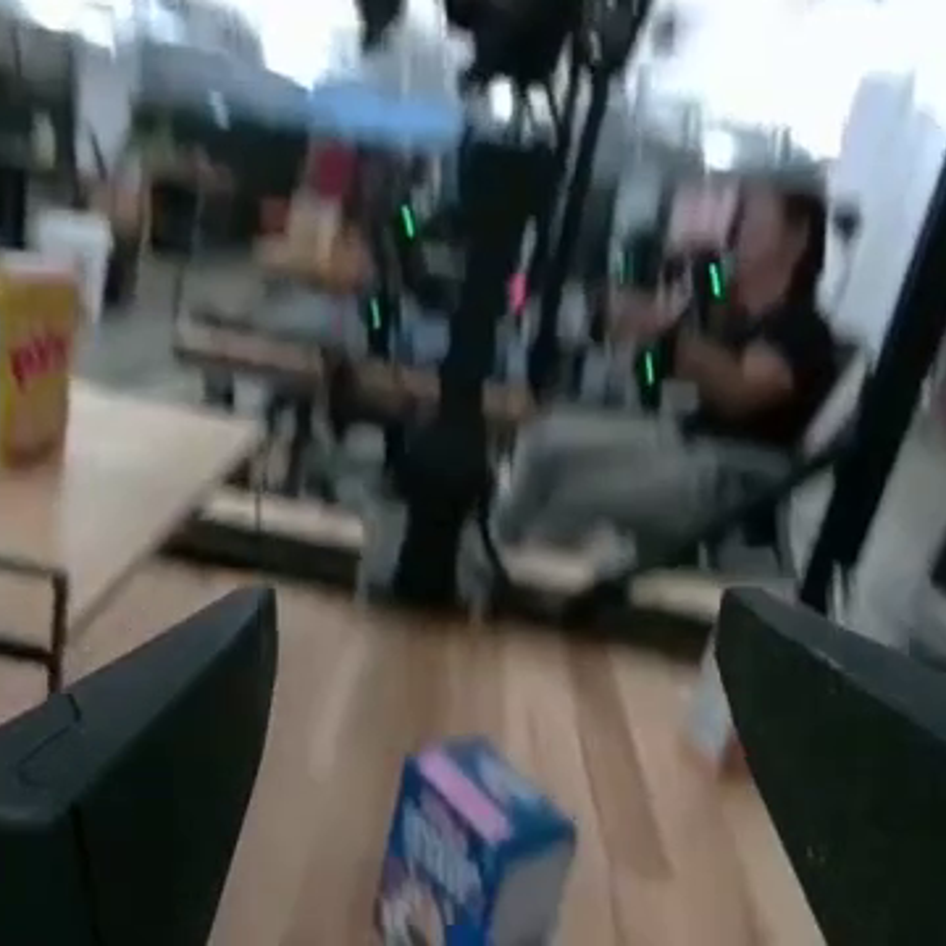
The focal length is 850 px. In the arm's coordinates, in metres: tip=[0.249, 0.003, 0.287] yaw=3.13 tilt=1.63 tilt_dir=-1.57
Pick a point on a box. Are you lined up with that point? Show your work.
Box: pixel (482, 844)
Going straight down, the gripper lands: below the picture
Gap right in the picture ≈ 0.041 m
Gap up in the picture ≈ 0.184 m
Picture right, in the arm's axes = (cos(yaw), sin(yaw)) = (cos(3.13), sin(3.13)) = (-1.000, 0.012)
Picture up, in the arm's axes = (-sin(yaw), cos(yaw)) = (-0.012, -1.000)
Move = gap right × picture right + gap up × picture up = 0.041 × (-1.000, 0.012) + 0.184 × (-0.012, -1.000) = (-0.043, -0.184) m
Goal = tip + move = (0.249, 0.003) + (-0.043, -0.184) = (0.206, -0.181) m
Length of the move = √((-0.043)² + (-0.184)²) = 0.189 m
Lined up (within 0.02 m)? 0.189 ≥ 0.02, so no
